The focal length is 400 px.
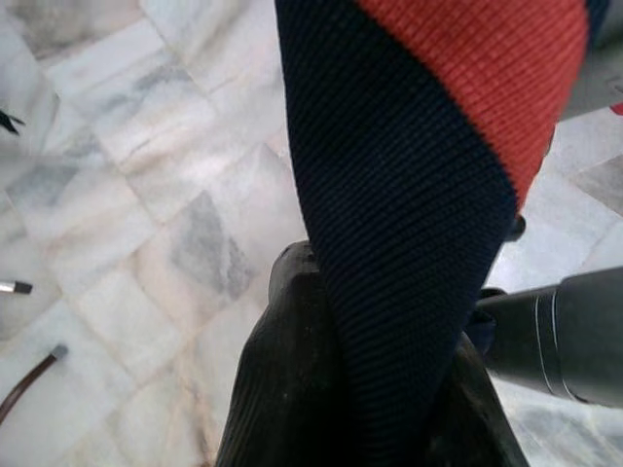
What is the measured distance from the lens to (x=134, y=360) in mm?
798

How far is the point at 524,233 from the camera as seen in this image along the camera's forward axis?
2.494ft

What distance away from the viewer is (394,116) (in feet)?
0.171

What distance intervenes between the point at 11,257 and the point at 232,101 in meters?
0.613

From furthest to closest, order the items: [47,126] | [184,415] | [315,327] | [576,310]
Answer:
[47,126], [184,415], [576,310], [315,327]

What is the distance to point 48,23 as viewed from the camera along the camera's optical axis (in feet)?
3.246

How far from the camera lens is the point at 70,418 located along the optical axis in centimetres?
79.4

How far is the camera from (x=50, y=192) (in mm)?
902

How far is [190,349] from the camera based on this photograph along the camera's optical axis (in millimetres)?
791

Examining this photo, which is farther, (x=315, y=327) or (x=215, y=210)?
(x=215, y=210)

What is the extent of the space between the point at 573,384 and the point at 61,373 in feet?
3.001

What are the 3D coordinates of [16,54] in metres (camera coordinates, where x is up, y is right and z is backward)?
(0.440, -0.754, -0.982)

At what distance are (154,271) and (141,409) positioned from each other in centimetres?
27.4

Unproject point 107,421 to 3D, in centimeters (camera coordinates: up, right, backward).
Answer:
(-38.5, -42.0, -78.2)

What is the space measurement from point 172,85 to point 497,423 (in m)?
1.000

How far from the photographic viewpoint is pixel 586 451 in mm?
667

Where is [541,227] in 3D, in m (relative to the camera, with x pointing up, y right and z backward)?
(0.007, 0.437, -0.760)

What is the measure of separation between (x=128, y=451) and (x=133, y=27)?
3.136 ft

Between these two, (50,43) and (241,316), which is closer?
(241,316)

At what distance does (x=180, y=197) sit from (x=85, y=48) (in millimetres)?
477

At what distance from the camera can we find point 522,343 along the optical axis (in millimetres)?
310

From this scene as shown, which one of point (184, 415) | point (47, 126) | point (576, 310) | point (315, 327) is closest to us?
point (315, 327)

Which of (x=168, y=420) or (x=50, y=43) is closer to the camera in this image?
(x=168, y=420)
